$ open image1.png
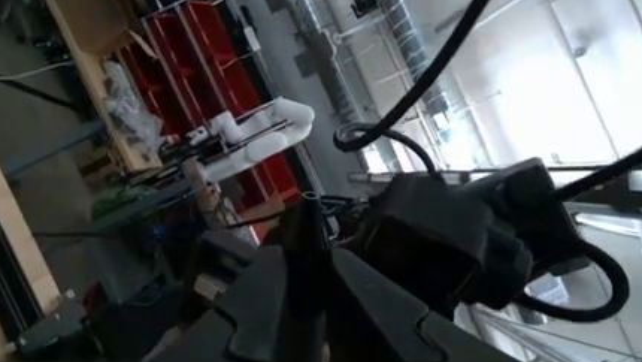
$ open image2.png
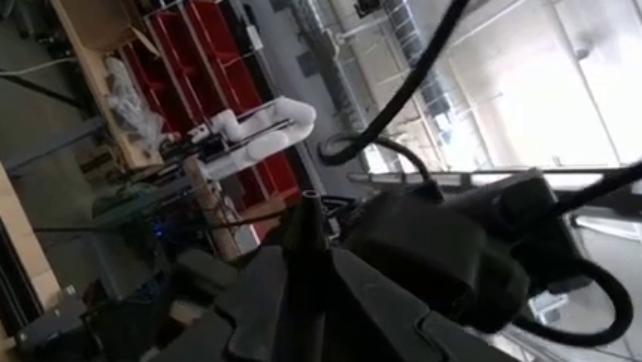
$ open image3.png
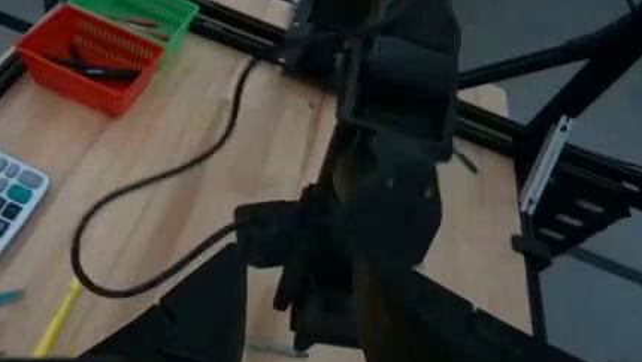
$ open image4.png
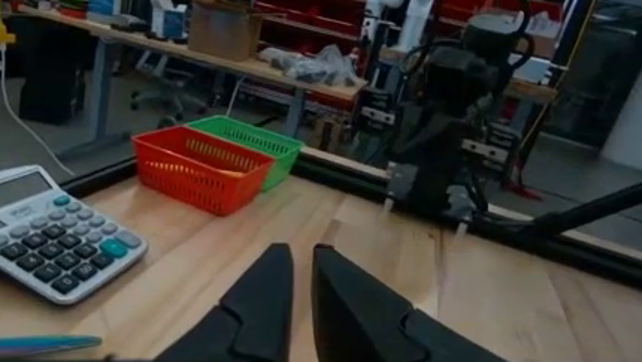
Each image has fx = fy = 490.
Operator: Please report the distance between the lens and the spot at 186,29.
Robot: about 2.48 m
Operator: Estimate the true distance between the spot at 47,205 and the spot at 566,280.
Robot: about 0.62 m
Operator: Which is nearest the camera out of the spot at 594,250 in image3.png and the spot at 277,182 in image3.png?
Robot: the spot at 277,182 in image3.png
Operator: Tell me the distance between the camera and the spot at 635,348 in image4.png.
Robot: about 0.53 m
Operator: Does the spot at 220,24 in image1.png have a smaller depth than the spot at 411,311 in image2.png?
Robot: no
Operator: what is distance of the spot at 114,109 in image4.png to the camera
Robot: about 3.61 m
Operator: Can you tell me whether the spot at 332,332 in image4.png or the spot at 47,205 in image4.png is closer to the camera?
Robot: the spot at 332,332 in image4.png
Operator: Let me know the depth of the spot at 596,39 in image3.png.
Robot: about 0.68 m
